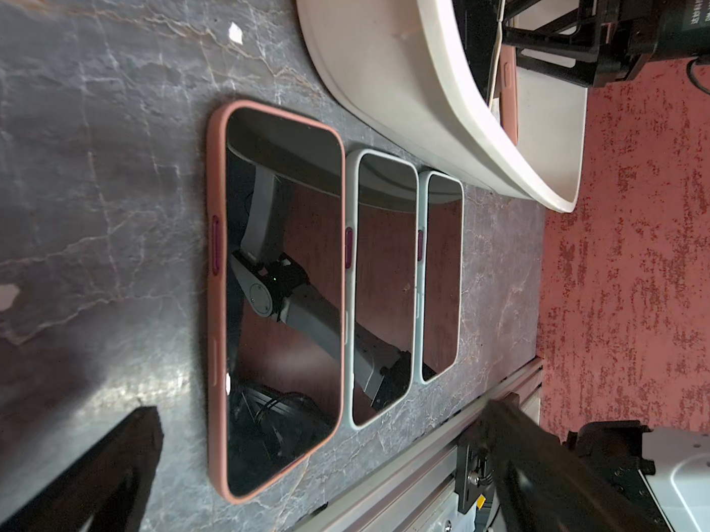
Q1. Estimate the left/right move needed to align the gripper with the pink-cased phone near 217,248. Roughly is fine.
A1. 0.04 meters left

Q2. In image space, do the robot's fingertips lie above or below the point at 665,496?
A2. Above

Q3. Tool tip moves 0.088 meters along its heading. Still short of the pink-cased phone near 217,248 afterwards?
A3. No

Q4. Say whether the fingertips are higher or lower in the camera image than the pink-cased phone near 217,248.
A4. Lower

